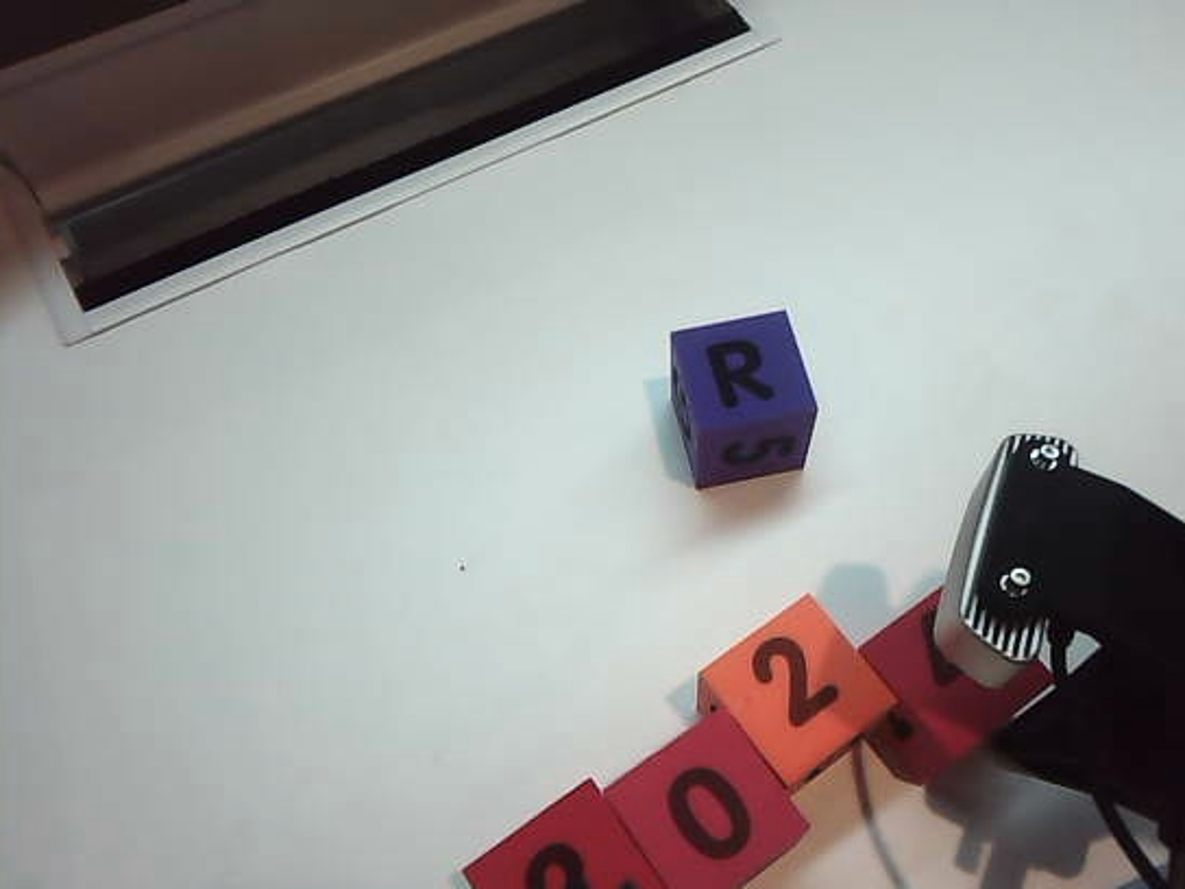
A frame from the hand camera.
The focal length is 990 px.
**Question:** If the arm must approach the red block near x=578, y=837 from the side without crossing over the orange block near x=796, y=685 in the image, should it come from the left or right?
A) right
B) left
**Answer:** B

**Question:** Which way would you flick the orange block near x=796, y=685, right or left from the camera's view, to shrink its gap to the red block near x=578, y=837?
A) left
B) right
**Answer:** A

